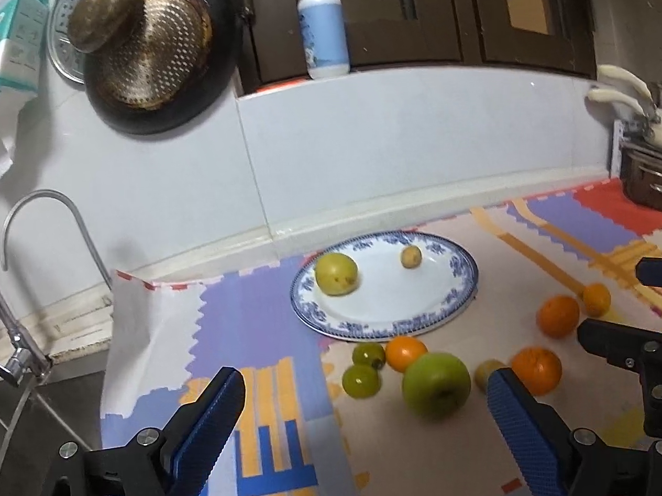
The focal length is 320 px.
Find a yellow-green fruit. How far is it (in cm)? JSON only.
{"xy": [335, 272], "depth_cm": 34.8}
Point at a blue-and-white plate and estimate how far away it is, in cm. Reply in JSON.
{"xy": [396, 300], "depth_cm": 35.0}
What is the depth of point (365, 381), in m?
0.242
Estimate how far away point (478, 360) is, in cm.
26.2
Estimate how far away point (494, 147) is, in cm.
46.8
